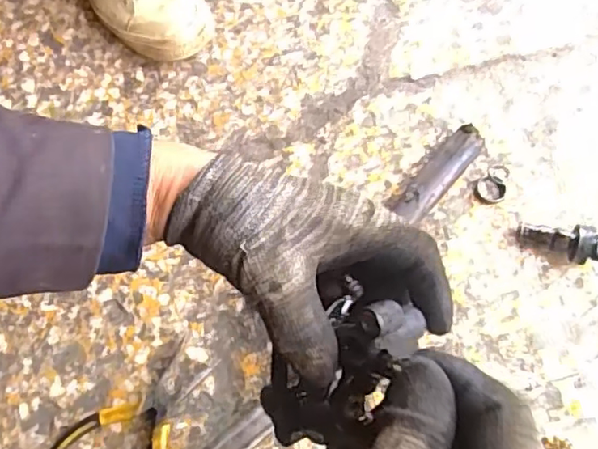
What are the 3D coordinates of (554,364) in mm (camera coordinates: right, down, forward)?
(217, 118, 529)

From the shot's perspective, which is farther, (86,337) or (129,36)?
(129,36)

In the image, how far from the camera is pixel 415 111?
602 mm

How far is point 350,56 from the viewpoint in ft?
2.047

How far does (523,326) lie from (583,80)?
26.6 centimetres

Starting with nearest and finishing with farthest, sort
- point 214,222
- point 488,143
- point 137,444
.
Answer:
point 214,222, point 137,444, point 488,143

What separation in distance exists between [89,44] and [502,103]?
0.441m

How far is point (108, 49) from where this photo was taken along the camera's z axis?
24.30 inches

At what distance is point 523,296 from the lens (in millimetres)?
546

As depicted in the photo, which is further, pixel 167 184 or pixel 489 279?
pixel 489 279

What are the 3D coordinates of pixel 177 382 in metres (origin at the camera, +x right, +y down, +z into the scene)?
(-0.106, 0.136, 0.523)

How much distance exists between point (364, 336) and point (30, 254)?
0.510ft

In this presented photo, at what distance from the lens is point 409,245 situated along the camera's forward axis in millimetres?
292

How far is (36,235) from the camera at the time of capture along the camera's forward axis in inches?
10.37

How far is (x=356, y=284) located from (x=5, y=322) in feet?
1.260

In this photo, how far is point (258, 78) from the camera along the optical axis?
0.613m

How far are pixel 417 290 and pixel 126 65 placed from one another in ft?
1.477

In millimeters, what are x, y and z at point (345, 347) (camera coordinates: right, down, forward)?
(21, 55, 275)

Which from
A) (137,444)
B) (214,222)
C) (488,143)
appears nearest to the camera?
(214,222)

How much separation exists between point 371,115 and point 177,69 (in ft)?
0.687

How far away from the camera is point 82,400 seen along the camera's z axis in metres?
0.518

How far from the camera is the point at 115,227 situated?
0.276 meters

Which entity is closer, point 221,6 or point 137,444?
point 137,444
